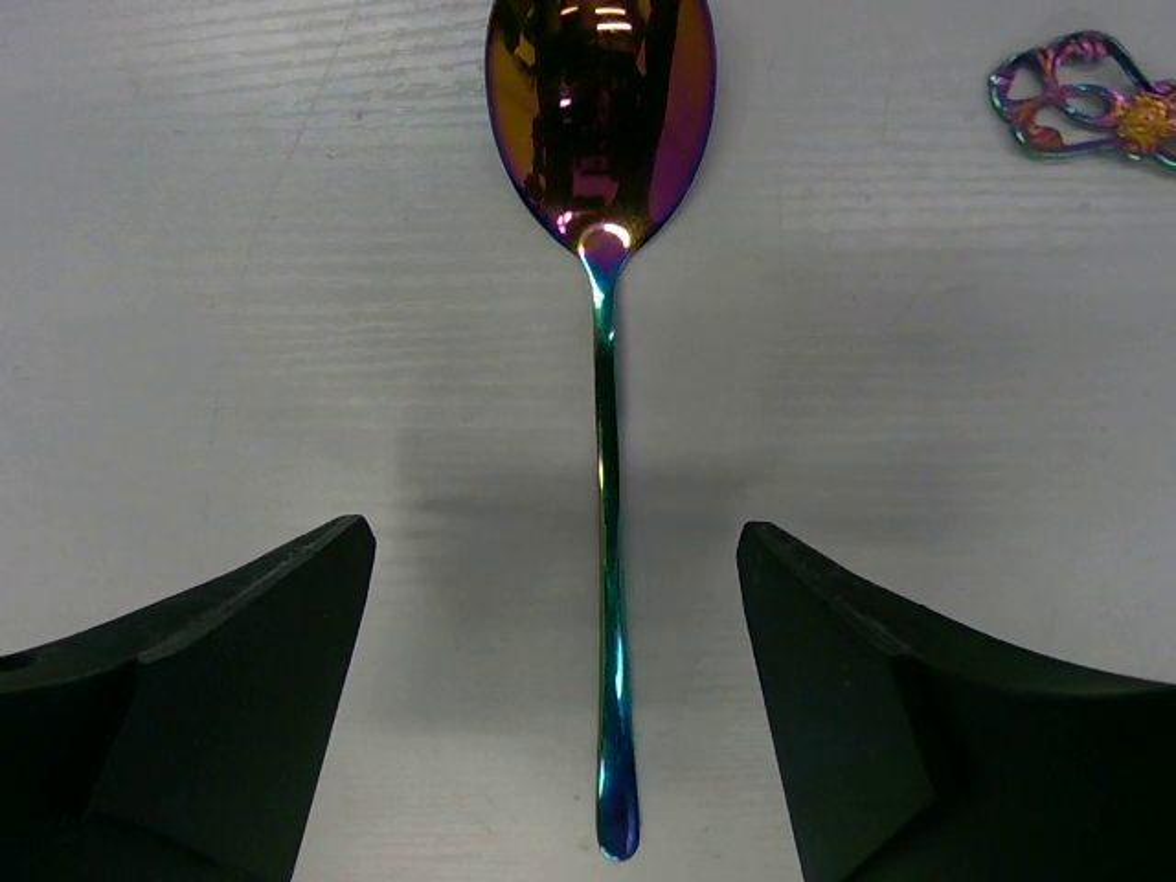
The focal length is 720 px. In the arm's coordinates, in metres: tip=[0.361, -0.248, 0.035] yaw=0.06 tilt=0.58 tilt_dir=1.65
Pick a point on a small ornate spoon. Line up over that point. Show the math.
Small ornate spoon: at (598, 83)
Spot straight below the gripper: (557, 509)
Offset right in the image ≈ 0.008 m
Offset up in the image ≈ 0.085 m
Image right, in the arm's axes = (cos(yaw), sin(yaw)) = (cos(0.06), sin(0.06)) = (0.998, 0.060)
Image up, in the arm's axes = (-sin(yaw), cos(yaw)) = (-0.060, 0.998)
Move = offset right · image right + offset up · image up = 0.008 · (0.998, 0.060) + 0.085 · (-0.060, 0.998) = (0.003, 0.085) m
Target = tip + move = (0.361, -0.248) + (0.003, 0.085) = (0.364, -0.163) m
Distance to move = √(0.003² + 0.085²) = 0.085 m
Lined up already (within 0.02 m)? 0.085 ≥ 0.02, so no
